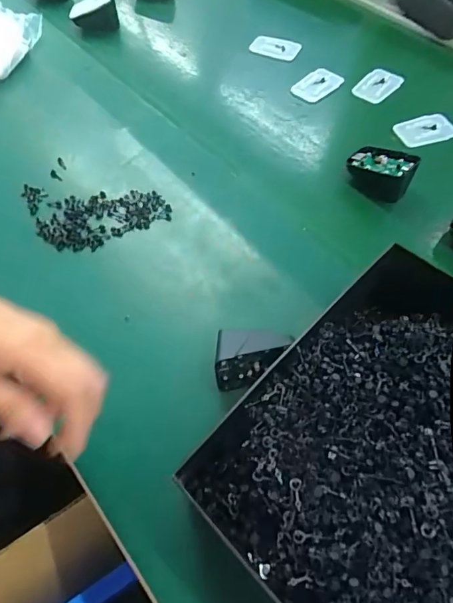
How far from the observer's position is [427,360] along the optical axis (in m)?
0.280

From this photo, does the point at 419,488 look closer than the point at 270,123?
Yes

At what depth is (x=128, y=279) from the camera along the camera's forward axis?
1.381ft

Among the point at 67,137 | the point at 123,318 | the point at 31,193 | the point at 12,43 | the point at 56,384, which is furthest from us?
the point at 12,43

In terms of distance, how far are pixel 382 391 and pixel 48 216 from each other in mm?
364

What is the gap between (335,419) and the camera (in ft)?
0.890

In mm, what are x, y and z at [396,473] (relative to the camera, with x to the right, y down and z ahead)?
(91, 93, 239)

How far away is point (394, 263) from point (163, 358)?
20.3 cm

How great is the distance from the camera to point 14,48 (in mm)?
589

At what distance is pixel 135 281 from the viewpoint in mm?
420

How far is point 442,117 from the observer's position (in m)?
0.529

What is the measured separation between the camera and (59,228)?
0.444m

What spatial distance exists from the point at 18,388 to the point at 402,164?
40.7cm

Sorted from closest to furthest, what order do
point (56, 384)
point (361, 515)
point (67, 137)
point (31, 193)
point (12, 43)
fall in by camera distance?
1. point (361, 515)
2. point (56, 384)
3. point (31, 193)
4. point (67, 137)
5. point (12, 43)

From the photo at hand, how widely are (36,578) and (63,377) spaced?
0.370 metres

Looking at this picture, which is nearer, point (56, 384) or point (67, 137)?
point (56, 384)

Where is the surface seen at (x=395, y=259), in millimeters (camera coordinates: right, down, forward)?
(124, -31, 326)

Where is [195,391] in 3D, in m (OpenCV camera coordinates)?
(-0.026, 0.075, 0.363)

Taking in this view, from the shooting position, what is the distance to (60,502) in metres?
0.465

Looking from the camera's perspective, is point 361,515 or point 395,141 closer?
point 361,515

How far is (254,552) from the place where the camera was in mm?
257

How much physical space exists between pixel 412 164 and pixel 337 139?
168 millimetres
